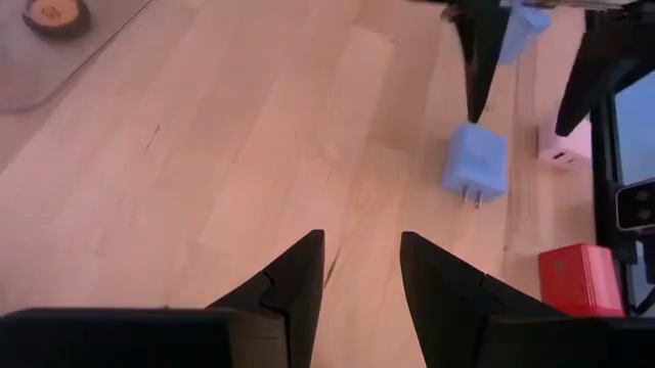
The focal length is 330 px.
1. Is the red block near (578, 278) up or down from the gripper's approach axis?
down
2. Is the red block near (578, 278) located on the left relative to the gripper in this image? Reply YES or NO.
NO
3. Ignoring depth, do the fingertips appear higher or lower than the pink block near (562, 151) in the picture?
lower
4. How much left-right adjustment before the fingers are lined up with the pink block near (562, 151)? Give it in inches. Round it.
right 8 inches
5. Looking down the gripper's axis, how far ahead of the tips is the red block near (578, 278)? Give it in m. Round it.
roughly 0.11 metres
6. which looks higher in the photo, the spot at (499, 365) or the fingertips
the fingertips
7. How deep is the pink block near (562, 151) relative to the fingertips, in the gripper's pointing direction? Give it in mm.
roughly 205 millimetres
